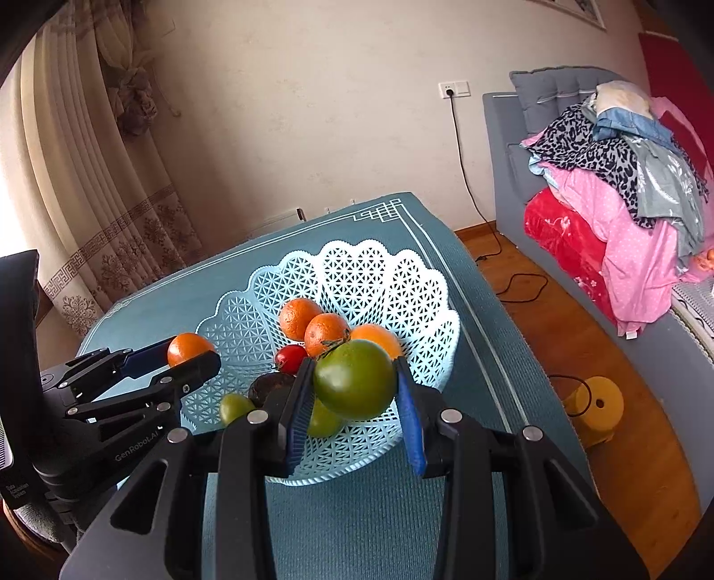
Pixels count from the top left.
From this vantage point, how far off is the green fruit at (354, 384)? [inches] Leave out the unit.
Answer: 3.9
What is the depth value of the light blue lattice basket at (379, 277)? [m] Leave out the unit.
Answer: 0.244
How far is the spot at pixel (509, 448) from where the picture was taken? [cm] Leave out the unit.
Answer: 6.3
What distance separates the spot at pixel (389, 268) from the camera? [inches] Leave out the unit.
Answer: 9.3
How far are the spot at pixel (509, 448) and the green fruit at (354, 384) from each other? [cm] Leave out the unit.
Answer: 6.0
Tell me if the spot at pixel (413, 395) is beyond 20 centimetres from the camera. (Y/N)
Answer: N.
